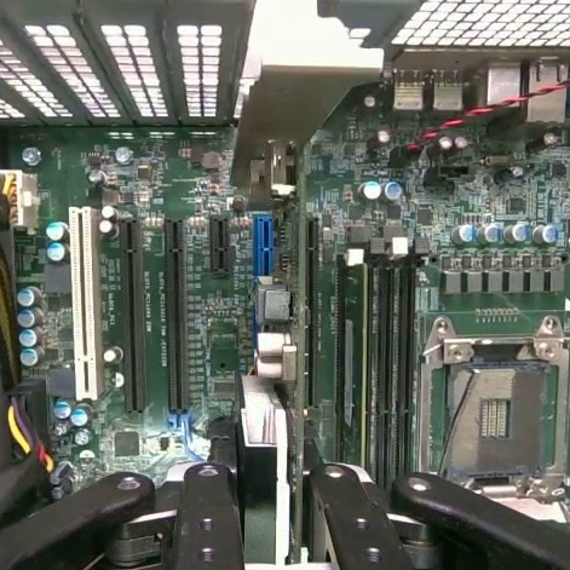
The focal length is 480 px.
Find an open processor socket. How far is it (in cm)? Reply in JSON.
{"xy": [495, 413], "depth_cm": 23.7}
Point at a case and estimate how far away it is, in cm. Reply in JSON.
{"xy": [91, 62], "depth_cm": 14.6}
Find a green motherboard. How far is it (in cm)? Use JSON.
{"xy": [200, 315], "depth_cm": 22.5}
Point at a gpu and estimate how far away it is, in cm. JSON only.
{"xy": [262, 465], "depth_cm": 11.7}
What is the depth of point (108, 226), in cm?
21.0
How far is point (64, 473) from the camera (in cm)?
22.2
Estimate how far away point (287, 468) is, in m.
0.121
